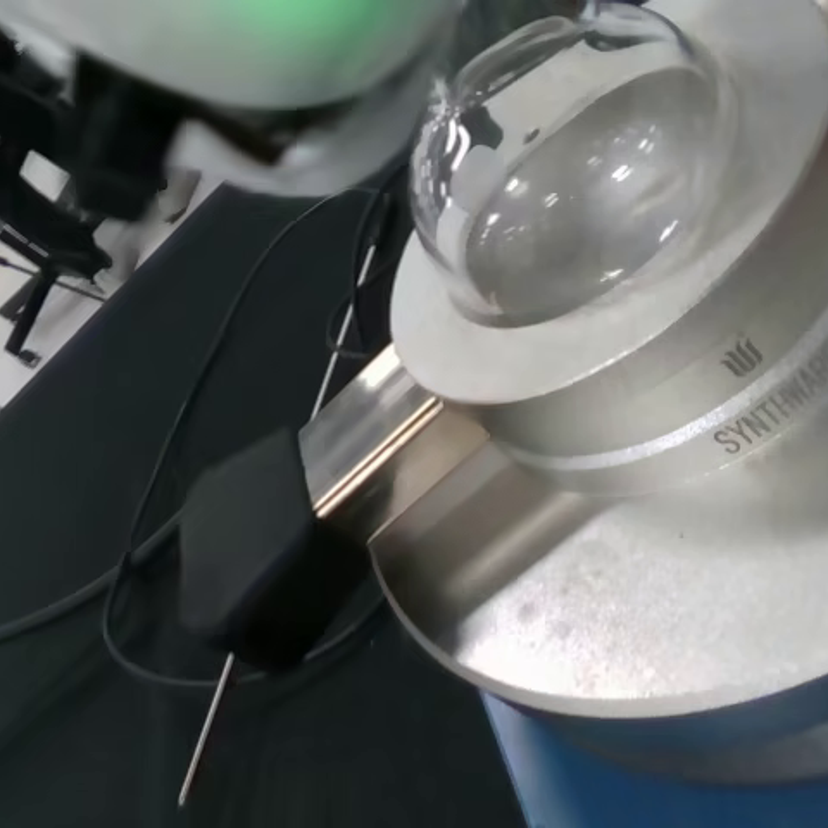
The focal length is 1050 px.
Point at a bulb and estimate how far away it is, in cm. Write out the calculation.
Position in the image: (571, 150)
Edges: (414, 215), (730, 105)
Apparent span = √((730 - 414)² + (215 - 105)²) = 335 px
True span ≈ 4.9 cm
Distance = focal length × true span / apparent span = 1050 × 4.9 / 335 = 15.4 cm
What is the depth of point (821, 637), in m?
0.126
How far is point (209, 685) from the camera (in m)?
0.373
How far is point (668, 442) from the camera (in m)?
0.145
